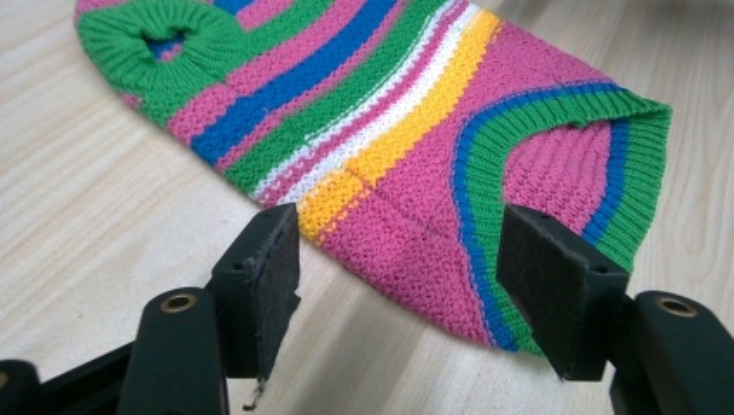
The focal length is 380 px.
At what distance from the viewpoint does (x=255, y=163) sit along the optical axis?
150 mm

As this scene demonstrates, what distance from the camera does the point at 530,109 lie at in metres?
0.183

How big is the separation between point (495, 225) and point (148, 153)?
14.4 centimetres

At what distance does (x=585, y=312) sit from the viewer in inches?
2.72

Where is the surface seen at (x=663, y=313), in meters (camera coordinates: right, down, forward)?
(0.049, 0.018, 0.062)

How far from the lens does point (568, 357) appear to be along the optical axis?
0.073 meters

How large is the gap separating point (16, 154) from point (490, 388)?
0.642 feet

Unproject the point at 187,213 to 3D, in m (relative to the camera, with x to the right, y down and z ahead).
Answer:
(-0.068, 0.002, 0.142)

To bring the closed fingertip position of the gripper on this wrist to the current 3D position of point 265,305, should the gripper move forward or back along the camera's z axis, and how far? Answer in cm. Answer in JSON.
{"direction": "back", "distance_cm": 4.1}

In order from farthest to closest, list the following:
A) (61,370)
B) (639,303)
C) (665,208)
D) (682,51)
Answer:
(682,51)
(665,208)
(61,370)
(639,303)

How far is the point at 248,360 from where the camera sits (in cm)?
7.1

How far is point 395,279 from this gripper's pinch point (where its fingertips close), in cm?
2.8

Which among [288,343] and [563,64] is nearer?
[288,343]

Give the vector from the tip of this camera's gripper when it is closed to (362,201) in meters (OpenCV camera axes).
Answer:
(-0.011, -0.010, 0.034)

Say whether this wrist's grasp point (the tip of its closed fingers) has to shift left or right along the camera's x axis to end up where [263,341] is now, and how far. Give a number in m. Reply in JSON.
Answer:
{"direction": "left", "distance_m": 0.029}

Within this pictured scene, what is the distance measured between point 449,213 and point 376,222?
0.097 ft

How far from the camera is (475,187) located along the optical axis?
0.521 feet

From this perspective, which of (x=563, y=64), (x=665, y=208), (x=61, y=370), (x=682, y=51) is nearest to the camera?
(x=61, y=370)

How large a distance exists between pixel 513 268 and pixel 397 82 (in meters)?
0.119

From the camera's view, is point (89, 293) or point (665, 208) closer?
point (89, 293)

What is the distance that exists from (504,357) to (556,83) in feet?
0.458

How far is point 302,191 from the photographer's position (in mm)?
146

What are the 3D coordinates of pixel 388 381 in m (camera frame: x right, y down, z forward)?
(0.007, 0.058, 0.124)

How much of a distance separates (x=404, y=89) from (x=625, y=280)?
137mm

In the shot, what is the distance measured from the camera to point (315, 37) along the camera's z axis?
0.618ft

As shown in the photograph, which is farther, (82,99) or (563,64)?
(563,64)

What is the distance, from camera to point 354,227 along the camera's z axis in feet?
0.467
